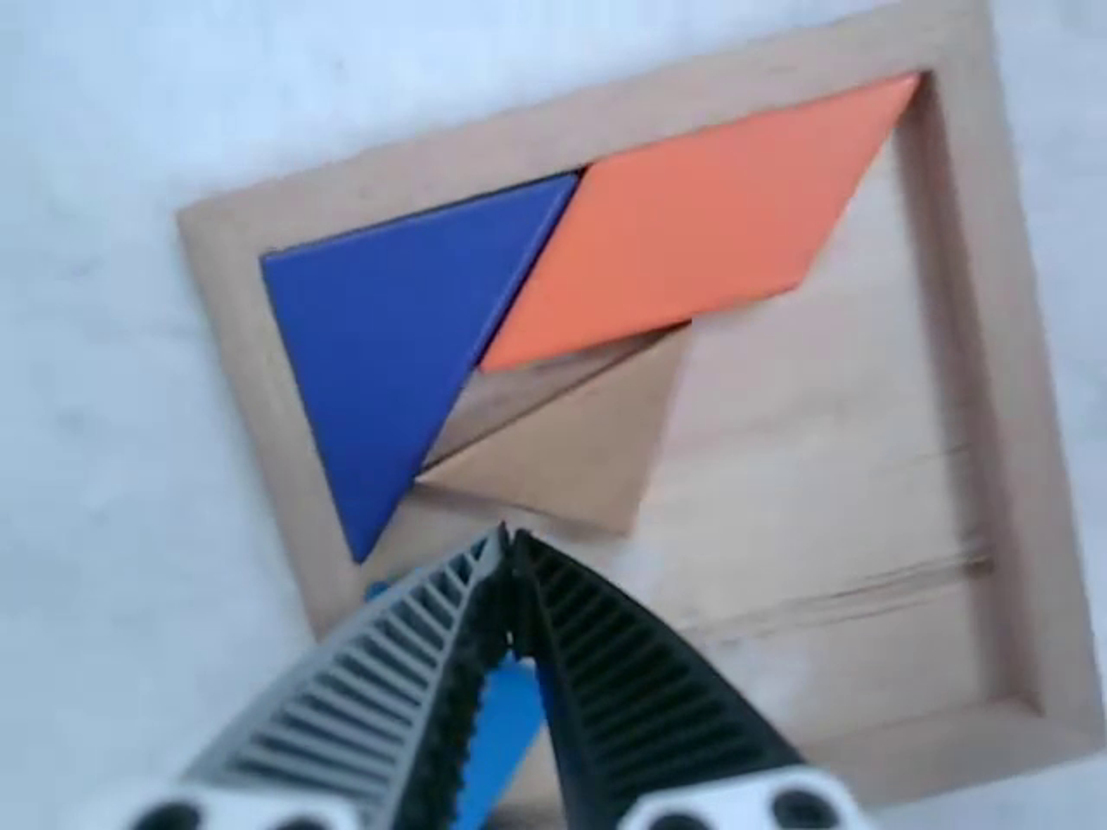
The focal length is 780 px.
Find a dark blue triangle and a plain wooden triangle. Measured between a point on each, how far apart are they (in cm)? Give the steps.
Dark blue triangle: at (396, 339), depth ≈ 12.1 cm
Plain wooden triangle: at (563, 450), depth ≈ 12.5 cm
Gap in the image plane ≈ 3.1 cm
Depth gap = 12.5 − 12.1 = 0.4 cm
Straight-line distance = √(gap in the image plane² + depth gap²) = √(3.1² + 0.4²) = 3.1 cm
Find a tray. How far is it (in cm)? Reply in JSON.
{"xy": [969, 346], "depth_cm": 12.4}
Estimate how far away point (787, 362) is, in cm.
12.5
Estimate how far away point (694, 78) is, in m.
0.113
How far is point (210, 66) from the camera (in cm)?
11.1
